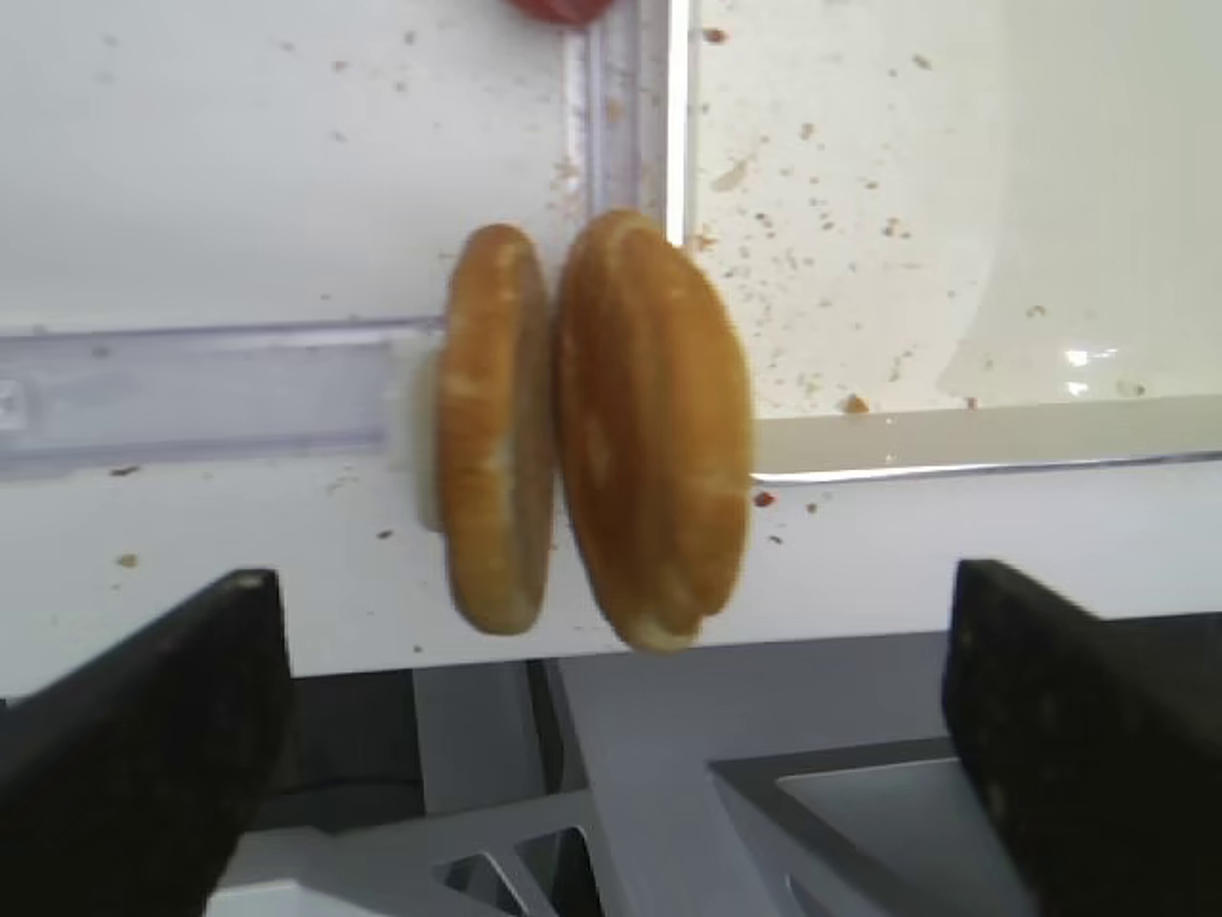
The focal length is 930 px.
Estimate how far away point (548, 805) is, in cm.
44.1
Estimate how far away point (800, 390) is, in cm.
25.5
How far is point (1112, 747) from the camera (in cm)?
8.6
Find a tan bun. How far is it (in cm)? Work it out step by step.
Pixel: (652, 373)
Edge pixels: (654, 224), (654, 648)
Size in the image = 648 - 224 = 424 px
Actual size ≈ 8.1 cm
Distance = focal length × actual size / size in the image = 930 × 8.1 / 424 = 17.8 cm
